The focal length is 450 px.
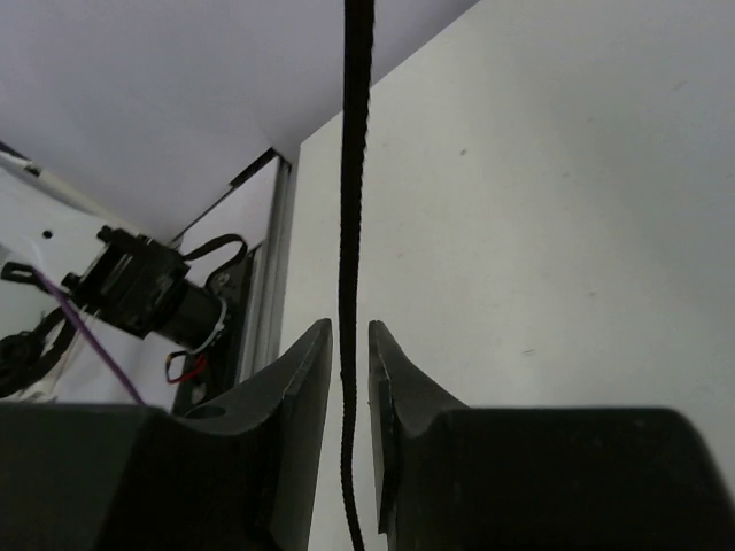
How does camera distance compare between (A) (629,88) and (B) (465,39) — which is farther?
(B) (465,39)

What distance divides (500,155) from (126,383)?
387mm

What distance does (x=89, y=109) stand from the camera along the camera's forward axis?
61.1 cm

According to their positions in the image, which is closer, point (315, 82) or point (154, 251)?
point (154, 251)

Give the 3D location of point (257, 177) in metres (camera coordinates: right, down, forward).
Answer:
(-0.164, -0.156, 0.669)

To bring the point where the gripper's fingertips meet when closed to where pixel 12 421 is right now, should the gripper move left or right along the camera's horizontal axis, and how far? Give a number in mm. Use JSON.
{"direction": "left", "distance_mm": 20}

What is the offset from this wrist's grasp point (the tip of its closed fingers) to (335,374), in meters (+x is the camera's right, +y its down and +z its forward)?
(-0.017, 0.051, 0.181)

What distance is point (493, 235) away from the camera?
0.302 meters

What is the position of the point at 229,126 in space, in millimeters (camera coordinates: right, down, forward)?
(-200, -224, 646)

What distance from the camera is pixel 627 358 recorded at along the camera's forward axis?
0.674 feet

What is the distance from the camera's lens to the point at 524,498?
0.030m

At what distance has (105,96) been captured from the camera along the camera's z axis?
0.600m

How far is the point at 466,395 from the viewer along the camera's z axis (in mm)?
250

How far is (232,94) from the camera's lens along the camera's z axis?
0.613 m

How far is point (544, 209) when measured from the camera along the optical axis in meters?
0.286

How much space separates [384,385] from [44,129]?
0.742m

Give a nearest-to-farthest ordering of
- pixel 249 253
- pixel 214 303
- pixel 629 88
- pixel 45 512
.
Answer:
pixel 45 512 → pixel 629 88 → pixel 214 303 → pixel 249 253

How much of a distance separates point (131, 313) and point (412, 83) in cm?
37.9

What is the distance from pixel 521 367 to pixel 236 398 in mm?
189

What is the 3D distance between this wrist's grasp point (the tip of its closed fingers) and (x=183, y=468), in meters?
0.110

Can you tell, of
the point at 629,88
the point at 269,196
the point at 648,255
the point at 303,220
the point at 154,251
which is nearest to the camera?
the point at 648,255

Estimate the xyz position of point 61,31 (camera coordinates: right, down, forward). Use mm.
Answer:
(-372, -305, 541)

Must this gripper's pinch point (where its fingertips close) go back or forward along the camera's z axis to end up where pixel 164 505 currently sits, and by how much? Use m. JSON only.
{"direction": "back", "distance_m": 0.113}

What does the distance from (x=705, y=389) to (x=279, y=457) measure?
0.623ft

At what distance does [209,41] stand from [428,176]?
0.374 meters

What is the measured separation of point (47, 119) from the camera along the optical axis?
615 millimetres

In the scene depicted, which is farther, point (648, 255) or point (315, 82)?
point (315, 82)
